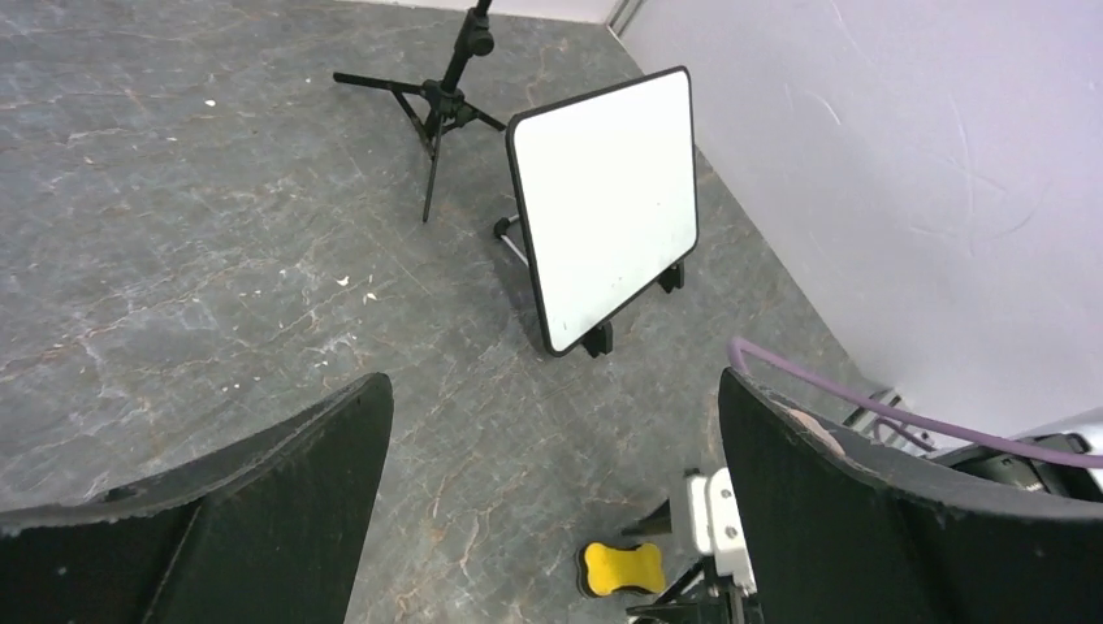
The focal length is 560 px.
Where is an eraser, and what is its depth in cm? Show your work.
Location: (621, 570)
Edge pixels: (623, 549), (623, 590)
Span in pixels = 590 - 549 = 41 px
Physical span ≈ 3.0 cm
Depth = focal length · physical span / span in pixels = 560 · 3.0 / 41 = 41.0 cm
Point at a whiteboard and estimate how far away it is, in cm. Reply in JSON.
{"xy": [605, 208], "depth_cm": 51.8}
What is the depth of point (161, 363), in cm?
37.0
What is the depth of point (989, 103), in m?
0.629
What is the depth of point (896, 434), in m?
0.735
